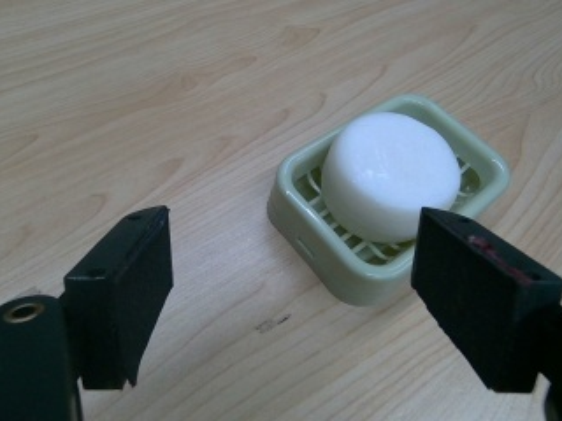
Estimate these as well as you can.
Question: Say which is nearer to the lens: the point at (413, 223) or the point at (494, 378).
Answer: The point at (494, 378)

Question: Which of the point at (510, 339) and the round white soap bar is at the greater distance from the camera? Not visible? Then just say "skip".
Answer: The round white soap bar

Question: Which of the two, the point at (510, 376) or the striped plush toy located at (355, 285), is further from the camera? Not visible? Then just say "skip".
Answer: skip

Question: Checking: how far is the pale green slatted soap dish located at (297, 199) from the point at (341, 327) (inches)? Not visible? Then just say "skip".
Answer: Approximately 2.7 inches

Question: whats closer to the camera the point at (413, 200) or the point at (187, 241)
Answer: The point at (413, 200)

